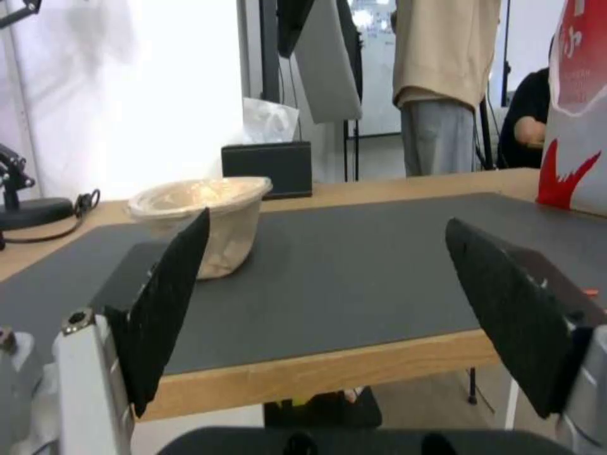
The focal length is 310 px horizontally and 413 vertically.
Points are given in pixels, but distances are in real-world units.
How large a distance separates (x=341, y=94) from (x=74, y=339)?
1.909 m

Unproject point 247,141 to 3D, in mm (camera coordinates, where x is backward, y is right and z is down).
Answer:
(-733, -130, -152)

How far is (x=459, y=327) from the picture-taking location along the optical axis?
0.838 feet

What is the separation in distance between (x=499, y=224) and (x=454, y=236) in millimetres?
408

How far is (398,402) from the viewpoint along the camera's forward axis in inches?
52.67

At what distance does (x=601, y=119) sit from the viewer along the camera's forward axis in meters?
0.416

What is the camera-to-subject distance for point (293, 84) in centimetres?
274.4

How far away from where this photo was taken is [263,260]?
1.286 feet

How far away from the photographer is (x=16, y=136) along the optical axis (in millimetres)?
742

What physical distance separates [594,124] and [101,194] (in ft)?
3.362

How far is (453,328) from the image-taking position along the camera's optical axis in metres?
0.254

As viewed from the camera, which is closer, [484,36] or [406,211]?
[406,211]

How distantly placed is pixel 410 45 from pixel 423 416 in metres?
1.117

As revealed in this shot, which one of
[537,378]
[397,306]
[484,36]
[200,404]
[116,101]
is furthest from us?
[484,36]

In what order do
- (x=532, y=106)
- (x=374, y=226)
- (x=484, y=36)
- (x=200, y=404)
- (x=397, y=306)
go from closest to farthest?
1. (x=200, y=404)
2. (x=397, y=306)
3. (x=374, y=226)
4. (x=484, y=36)
5. (x=532, y=106)

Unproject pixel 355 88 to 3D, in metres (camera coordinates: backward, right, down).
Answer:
(-1.777, 0.309, -0.603)

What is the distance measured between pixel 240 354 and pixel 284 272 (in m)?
0.127

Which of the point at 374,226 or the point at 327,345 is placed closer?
the point at 327,345

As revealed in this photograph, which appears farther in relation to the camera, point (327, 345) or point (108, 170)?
point (108, 170)

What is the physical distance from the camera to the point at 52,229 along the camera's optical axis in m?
0.570

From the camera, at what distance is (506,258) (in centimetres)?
9.5

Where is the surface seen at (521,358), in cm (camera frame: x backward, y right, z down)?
(-9.0, 6.5, 2.9)

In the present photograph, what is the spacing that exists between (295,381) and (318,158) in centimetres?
283.1
